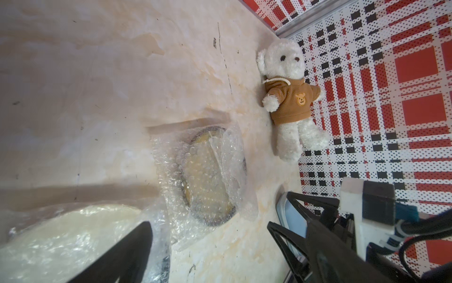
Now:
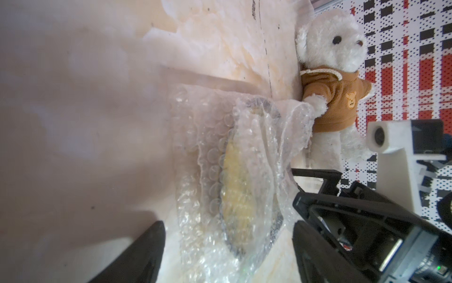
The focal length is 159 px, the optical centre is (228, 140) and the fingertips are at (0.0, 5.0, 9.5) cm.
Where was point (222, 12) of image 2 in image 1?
[190, 45]
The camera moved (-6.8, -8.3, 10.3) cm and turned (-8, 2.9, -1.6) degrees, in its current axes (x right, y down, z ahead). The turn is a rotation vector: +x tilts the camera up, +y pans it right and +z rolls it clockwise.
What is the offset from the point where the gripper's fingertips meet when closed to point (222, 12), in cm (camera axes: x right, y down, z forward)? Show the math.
Same point in image 1: (190, 45)
Lens distortion: small
Corrected for the turn = (190, 45) rotated by (8, -2.9, 1.6) degrees = (180, 9)
Disparity in x = 180 - 222 = -42 px
Pixels from centre = 180 - 228 = -48 px
Depth = (focal length · move right - pixels from centre · move ahead) / disparity = (159 · (-6.8) - (-48) · 10.3) / (-42) = (-1081.2 - (-494.4)) / (-42) = -586.8 / (-42) = 14.0 cm
Right of the camera ≈ -0.5 cm
Down from the camera ≈ -10.5 cm
Offset = (right, down, depth) - fingertips = (-0.5, -10.5, 14.0) - (0.0, 5.0, 9.5) = (-0.5, -15.5, 4.5) cm
Between the fingers? no
